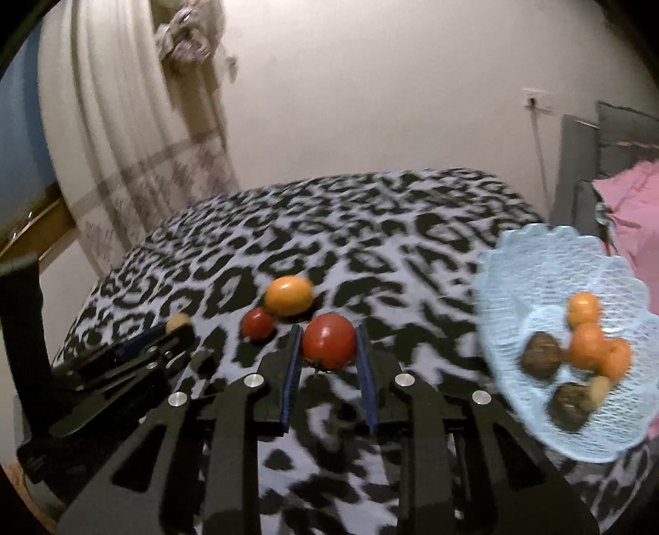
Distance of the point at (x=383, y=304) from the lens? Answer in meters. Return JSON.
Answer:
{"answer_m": 0.223}
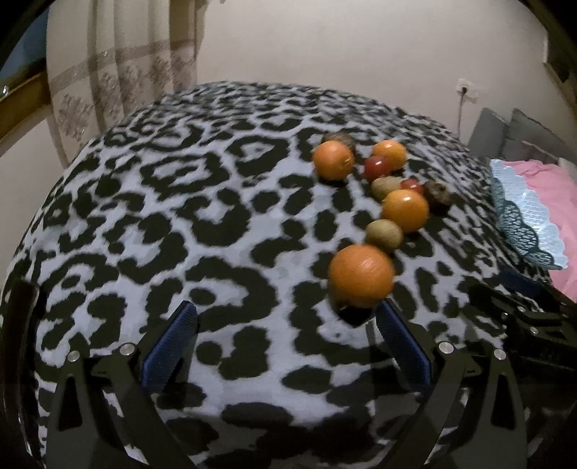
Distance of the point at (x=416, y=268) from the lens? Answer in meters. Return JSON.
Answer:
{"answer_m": 0.154}
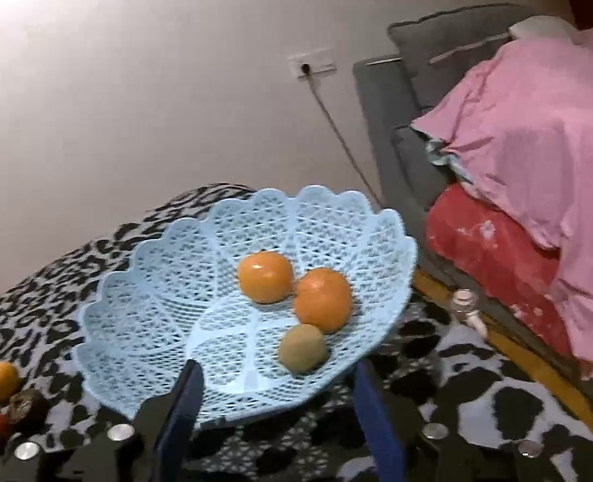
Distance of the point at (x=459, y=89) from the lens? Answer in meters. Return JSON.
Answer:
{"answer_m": 1.060}
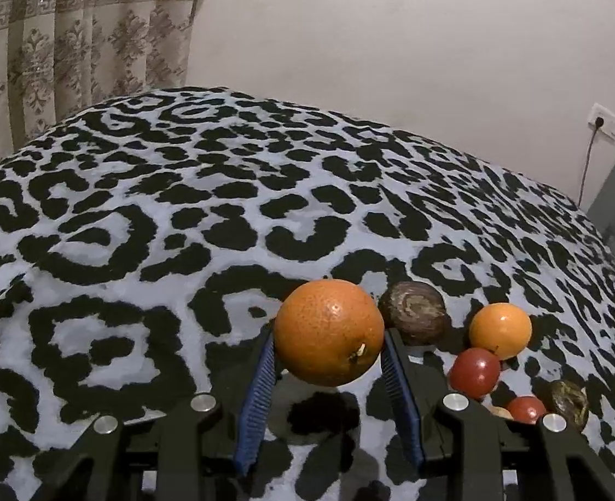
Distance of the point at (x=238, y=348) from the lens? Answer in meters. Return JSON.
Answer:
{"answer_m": 0.163}
